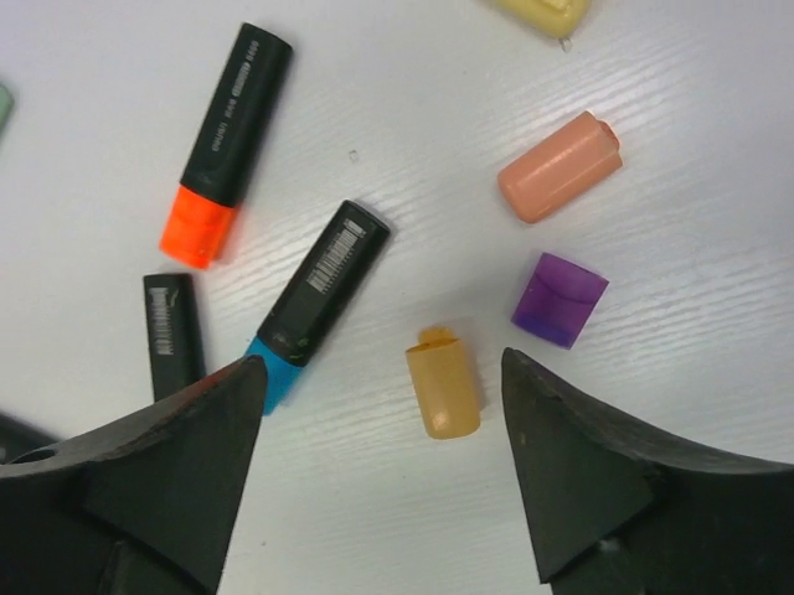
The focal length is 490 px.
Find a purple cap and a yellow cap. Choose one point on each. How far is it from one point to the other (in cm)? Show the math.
Purple cap: pixel (561, 298), depth: about 18.6 cm
Yellow cap: pixel (443, 392), depth: about 20.0 cm
Offset in the image plane: about 5.8 cm
Depth offset = 20.0 - 18.6 = 1.4 cm
Distance = sqrt(offset in the image plane^2 + depth offset^2) = sqrt(5.8^2 + 1.4^2) = 6.0 cm
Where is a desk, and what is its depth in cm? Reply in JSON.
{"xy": [720, 248], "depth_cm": 18.2}
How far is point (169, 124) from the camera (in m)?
0.227
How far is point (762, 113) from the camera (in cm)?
17.2
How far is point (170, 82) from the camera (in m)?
0.223
